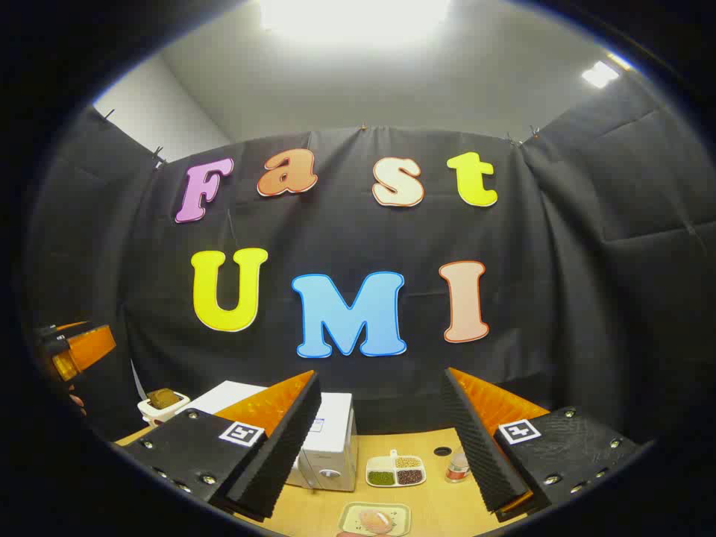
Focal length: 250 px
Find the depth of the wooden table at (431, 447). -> 52.5cm
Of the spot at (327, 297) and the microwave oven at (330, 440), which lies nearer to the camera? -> the microwave oven at (330, 440)
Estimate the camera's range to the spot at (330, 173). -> 81.6cm
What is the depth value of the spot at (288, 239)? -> 76.3cm
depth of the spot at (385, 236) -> 76.7cm
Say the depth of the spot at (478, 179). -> 79.3cm
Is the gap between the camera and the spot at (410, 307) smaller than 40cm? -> no
